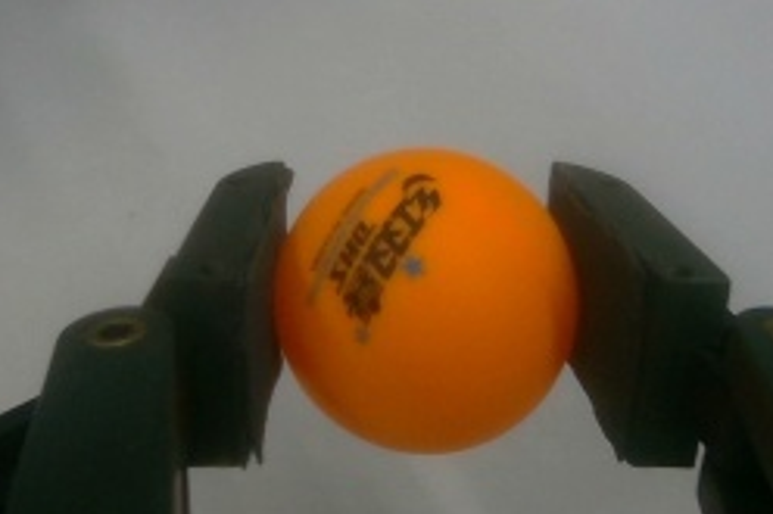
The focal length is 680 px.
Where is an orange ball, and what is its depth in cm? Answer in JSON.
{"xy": [425, 269], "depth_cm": 7.4}
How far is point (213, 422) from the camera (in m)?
0.072
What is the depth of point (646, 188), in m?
0.208
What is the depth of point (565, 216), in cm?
9.0
